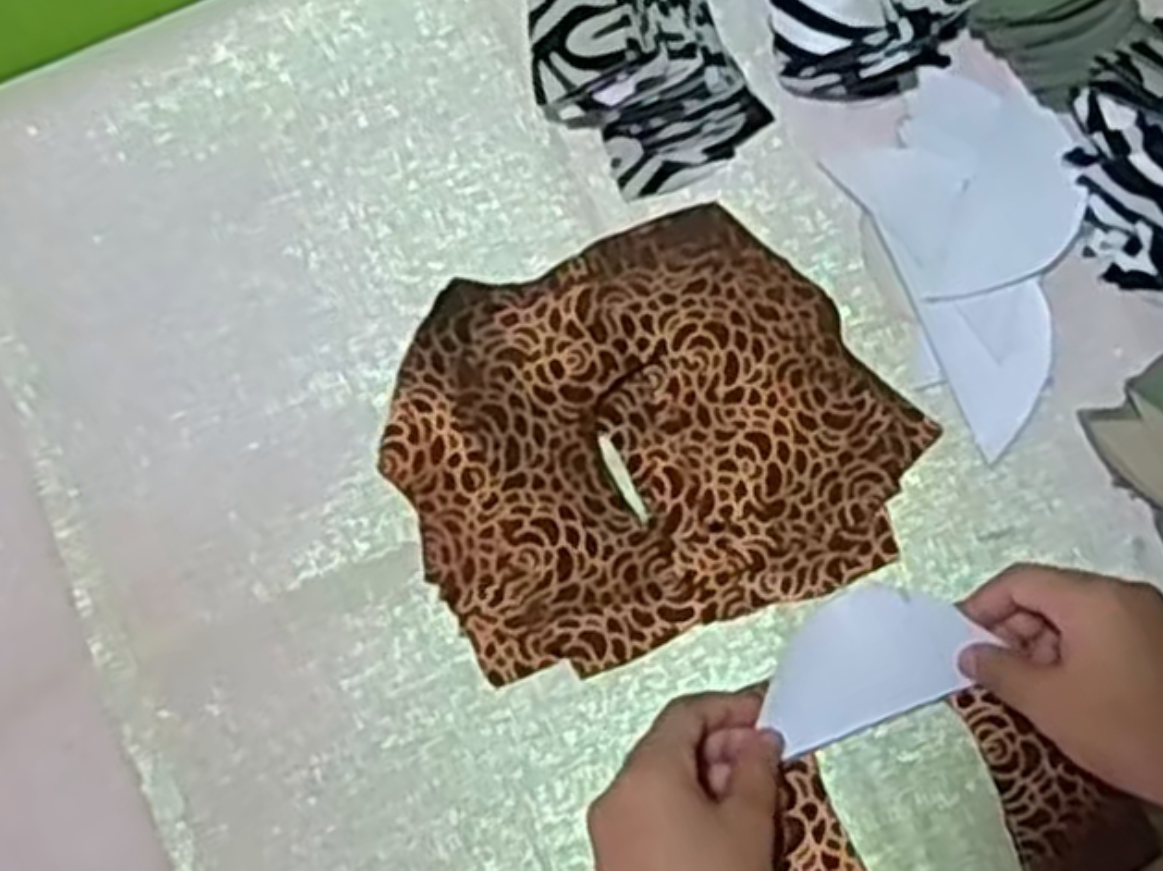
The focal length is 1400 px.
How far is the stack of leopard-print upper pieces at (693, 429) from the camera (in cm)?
57.4
